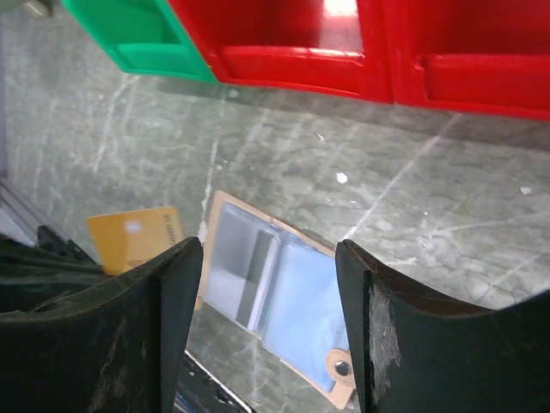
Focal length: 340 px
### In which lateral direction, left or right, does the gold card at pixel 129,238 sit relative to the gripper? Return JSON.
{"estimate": "left"}

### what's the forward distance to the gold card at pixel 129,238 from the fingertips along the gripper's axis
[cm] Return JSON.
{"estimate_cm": 3.4}

